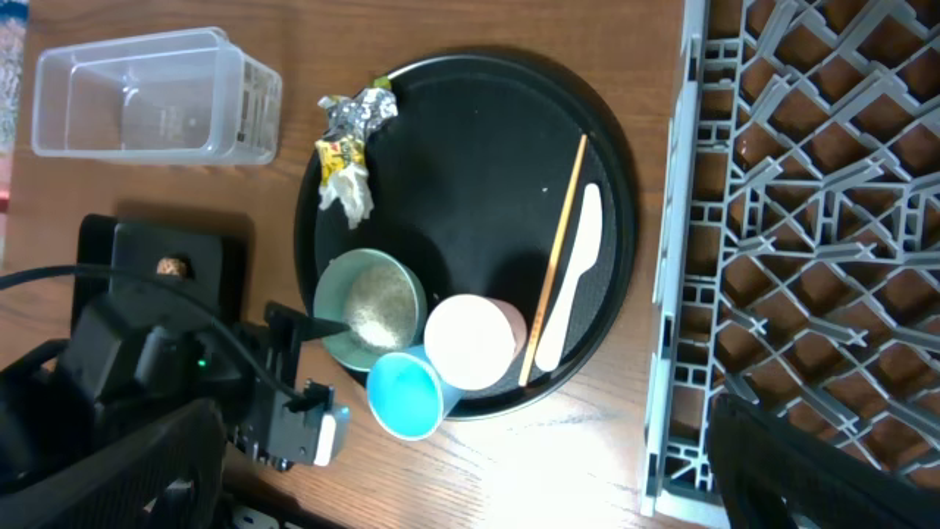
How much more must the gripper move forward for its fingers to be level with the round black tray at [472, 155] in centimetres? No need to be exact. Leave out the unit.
41
